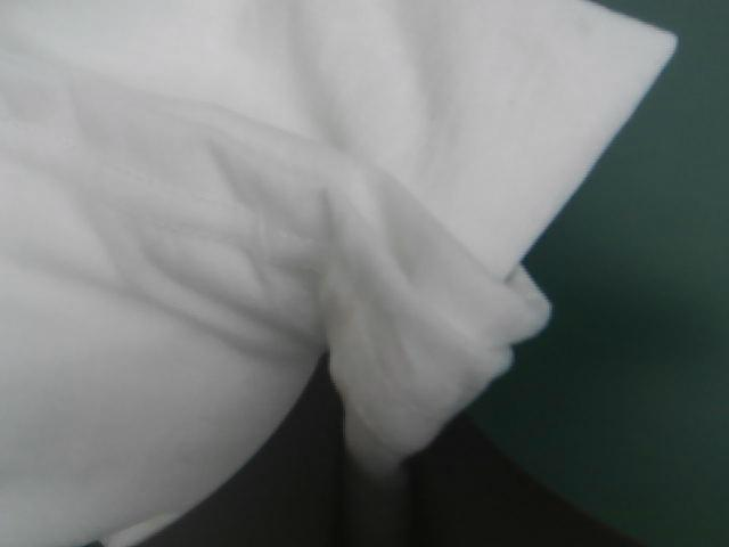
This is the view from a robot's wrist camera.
Query: Who's farther from the camera here, the spot at 138,491 or the spot at 466,437?
Result: spot at 138,491
Query: What's the distance from my viewpoint to the spot at 652,333, in inches?
Result: 4.9
Query: How far is the spot at 530,230 from me, looking through this camera, in inches?
Result: 4.0
Query: distance from camera to the spot at 25,182, in inches?
Result: 4.8
Query: Kindly provide the distance between the spot at 138,491 and the spot at 51,418. (Unit: inches)
Result: 0.9
Query: What is the true 3D distance from the spot at 530,230 to the spot at 466,437, in inches?
Result: 1.5
Query: What distance separates the spot at 51,418 from the camera, in inches?
Result: 4.7
Query: Is the spot at 181,125 at less than 10 inches from the camera?
Result: yes
